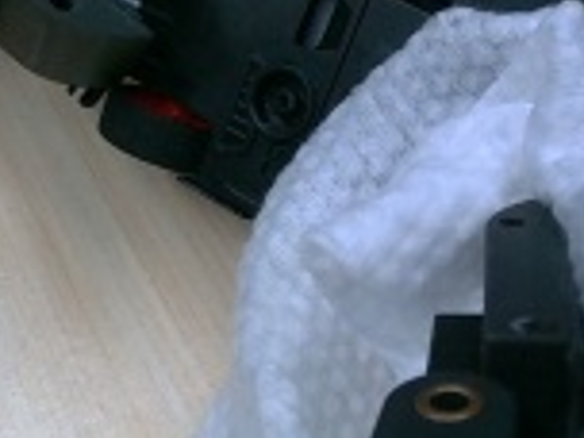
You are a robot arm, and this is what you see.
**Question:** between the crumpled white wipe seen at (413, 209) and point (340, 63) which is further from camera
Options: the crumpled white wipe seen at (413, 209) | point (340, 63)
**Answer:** point (340, 63)

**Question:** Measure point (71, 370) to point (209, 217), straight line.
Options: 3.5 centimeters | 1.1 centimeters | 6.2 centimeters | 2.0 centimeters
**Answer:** 3.5 centimeters

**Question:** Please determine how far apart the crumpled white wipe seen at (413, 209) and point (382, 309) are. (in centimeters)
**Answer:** 1.2 centimeters

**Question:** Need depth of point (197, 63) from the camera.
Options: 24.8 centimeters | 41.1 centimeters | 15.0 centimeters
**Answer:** 15.0 centimeters

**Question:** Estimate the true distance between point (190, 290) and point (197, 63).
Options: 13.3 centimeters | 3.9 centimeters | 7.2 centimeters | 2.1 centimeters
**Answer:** 3.9 centimeters

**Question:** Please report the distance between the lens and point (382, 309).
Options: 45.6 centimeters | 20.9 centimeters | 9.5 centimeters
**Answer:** 9.5 centimeters

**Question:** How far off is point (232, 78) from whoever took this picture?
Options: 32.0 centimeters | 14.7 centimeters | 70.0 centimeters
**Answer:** 14.7 centimeters

